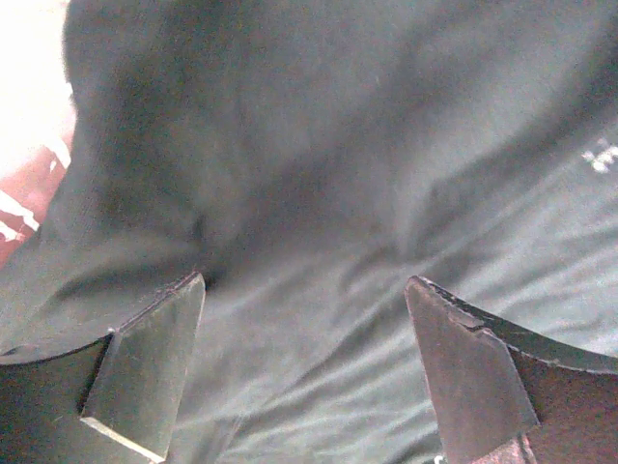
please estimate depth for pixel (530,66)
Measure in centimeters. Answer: Estimated at 11.9 centimeters.
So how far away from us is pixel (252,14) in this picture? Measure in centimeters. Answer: Maybe 11.3 centimeters.
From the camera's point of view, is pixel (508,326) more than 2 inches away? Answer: Yes
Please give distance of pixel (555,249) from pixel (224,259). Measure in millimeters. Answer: My estimate is 148 millimeters.
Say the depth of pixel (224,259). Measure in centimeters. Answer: Roughly 17.4 centimeters.
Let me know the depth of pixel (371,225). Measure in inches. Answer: Roughly 6.3 inches from the viewpoint.
